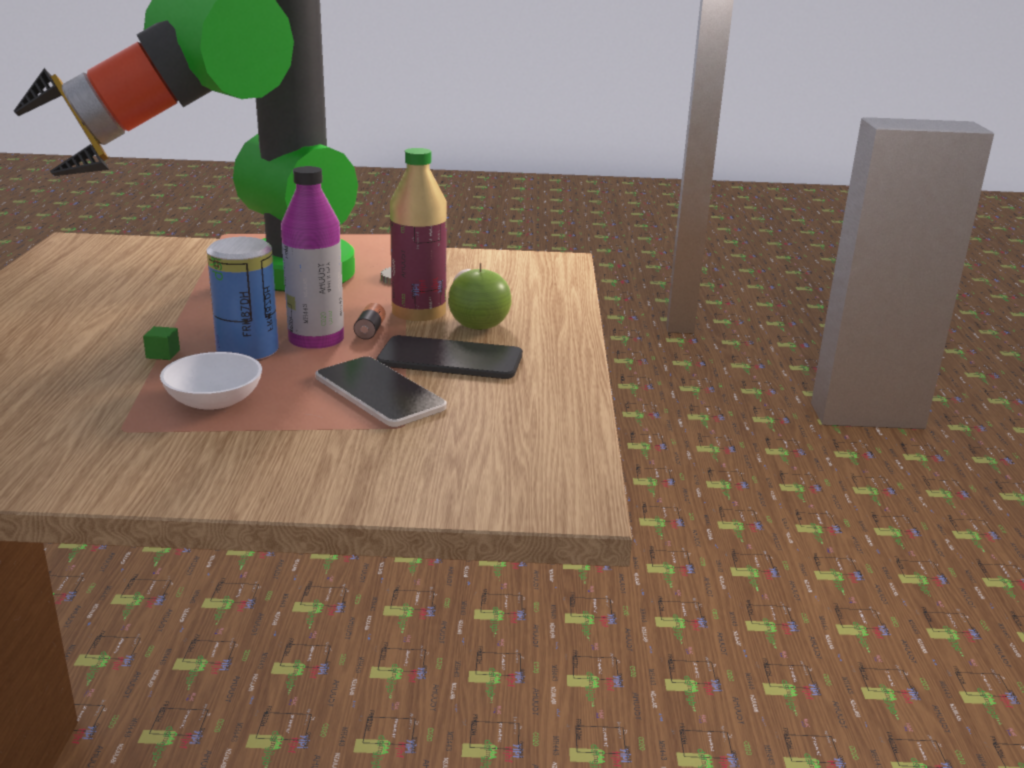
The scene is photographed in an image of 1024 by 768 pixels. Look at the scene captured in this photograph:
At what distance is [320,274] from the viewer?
111.5 cm

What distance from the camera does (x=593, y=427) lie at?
3.293 feet

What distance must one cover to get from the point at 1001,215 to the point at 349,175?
4.79 m

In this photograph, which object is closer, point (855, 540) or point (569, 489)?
point (569, 489)

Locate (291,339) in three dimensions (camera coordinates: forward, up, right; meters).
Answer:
(1.157, 0.050, -0.246)

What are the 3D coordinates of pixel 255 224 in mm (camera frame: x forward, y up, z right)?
(4678, 719, -1156)

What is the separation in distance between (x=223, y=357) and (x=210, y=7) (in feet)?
1.13

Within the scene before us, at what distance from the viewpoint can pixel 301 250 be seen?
1.10 metres

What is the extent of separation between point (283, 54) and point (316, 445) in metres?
0.43

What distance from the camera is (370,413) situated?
1009mm

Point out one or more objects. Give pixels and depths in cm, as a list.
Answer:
- cube (161, 343): 110.1 cm
- bowl (211, 379): 105.3 cm

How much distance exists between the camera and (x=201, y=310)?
1.24m

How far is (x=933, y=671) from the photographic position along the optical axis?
2.11m

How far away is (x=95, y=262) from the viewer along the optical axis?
1.38 meters

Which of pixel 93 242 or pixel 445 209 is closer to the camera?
pixel 445 209

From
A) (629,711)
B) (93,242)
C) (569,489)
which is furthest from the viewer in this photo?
(629,711)

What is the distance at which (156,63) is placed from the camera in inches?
41.14

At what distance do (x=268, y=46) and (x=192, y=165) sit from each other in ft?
15.83
